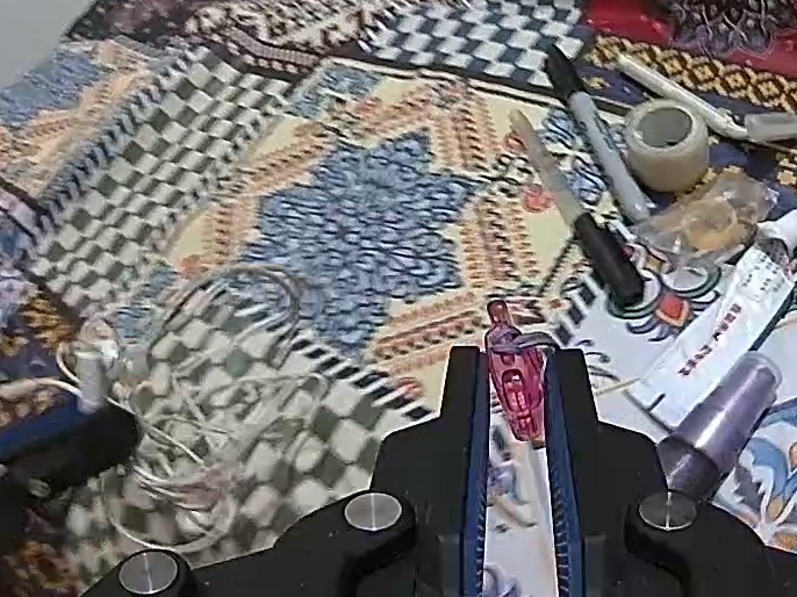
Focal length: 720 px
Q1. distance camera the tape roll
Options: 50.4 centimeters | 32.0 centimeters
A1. 32.0 centimeters

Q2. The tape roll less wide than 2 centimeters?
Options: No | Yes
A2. No

